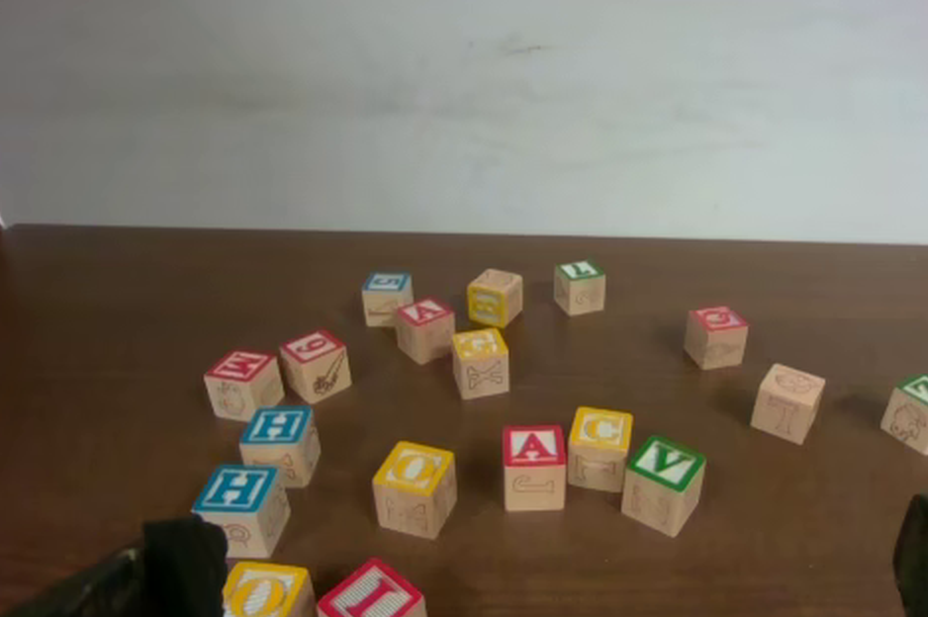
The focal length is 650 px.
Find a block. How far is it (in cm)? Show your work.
Location: (414, 479)
Opposite edges: (374, 478), (456, 499)
Size in the image = sqrt((456 - 374)**2 + (499 - 478)**2) = 85 px
Actual size ~ 4.2 cm
Depth = focal length * actual size / size in the image = 650 * 4.2 / 85 = 32.1 cm
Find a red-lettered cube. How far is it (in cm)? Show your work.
Location: (244, 378)
Opposite edges: (211, 395), (278, 373)
Size in the image = sqrt((278 - 211)**2 + (395 - 373)**2) = 71 px
Actual size ~ 3.9 cm
Depth = focal length * actual size / size in the image = 650 * 3.9 / 71 = 35.7 cm
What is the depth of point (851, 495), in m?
0.336
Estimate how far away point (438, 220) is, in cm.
61.9
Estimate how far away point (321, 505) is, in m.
0.326
